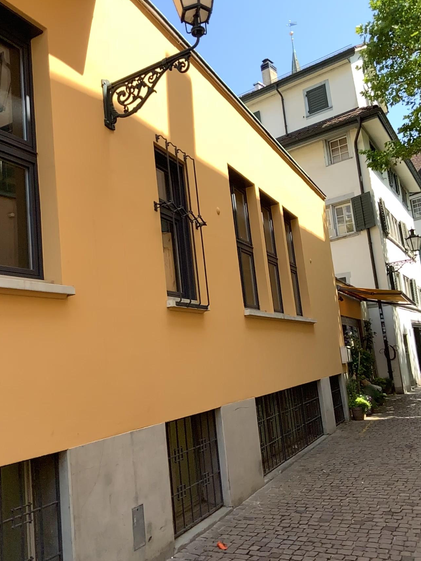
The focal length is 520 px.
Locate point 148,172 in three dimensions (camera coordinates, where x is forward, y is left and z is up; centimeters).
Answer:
(495, 58, 102)

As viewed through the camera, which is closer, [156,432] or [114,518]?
[114,518]

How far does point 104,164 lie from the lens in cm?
437

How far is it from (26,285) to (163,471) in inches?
80.7

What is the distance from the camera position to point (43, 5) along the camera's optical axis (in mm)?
3999

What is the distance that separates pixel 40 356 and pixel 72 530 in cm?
115

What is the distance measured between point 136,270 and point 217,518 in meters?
2.48

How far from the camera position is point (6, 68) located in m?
4.02

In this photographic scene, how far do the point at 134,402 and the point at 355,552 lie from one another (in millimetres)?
2025

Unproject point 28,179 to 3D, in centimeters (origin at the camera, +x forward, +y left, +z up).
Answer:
(386, 134, 74)

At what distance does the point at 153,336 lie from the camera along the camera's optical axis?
4615 millimetres

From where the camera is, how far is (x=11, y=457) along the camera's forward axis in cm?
307

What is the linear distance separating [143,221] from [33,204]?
1.15 metres

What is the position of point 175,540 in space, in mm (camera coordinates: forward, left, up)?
(4385, 289, -2171)

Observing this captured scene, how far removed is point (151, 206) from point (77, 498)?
102 inches

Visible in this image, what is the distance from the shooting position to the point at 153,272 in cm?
479

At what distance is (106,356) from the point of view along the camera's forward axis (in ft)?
13.0

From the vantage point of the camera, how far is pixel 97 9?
4.62 metres

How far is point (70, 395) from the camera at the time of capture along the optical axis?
357 centimetres

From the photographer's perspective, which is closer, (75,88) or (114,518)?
(114,518)
